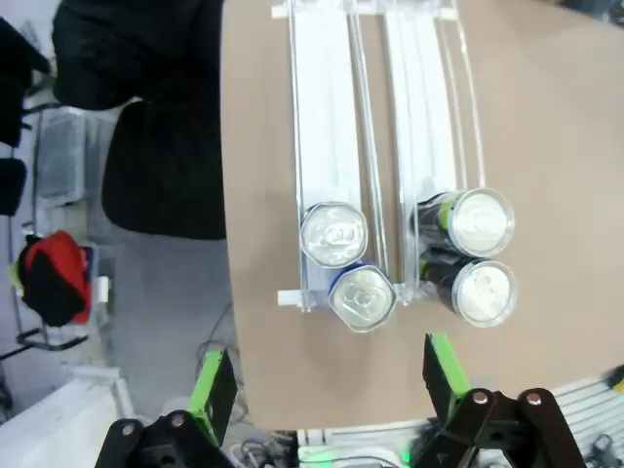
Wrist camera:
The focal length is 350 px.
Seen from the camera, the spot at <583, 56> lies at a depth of 15 inches.
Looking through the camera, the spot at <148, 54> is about 28 inches away.
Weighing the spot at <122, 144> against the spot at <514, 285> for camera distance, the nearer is the spot at <514, 285>.
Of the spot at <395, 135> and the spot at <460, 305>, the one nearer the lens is the spot at <460, 305>.
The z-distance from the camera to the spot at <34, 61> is 42 inches.
